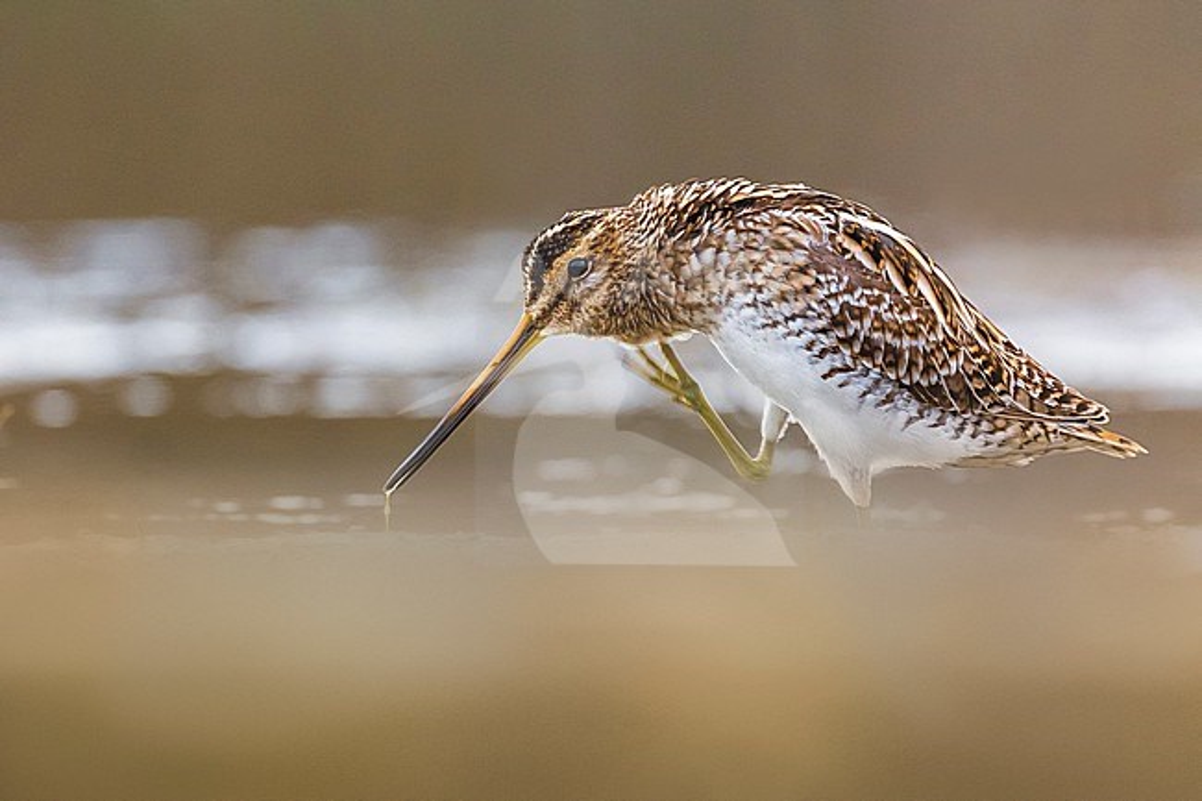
What is the distance between the camera and the bird @ (796,333)?
A. 0.624 m B. 0.289 m
-> A
Tell me the width of the bird @ (796,333) in the real world.
A. 0.088 m B. 0.053 m C. 0.146 m D. 0.242 m
-> A
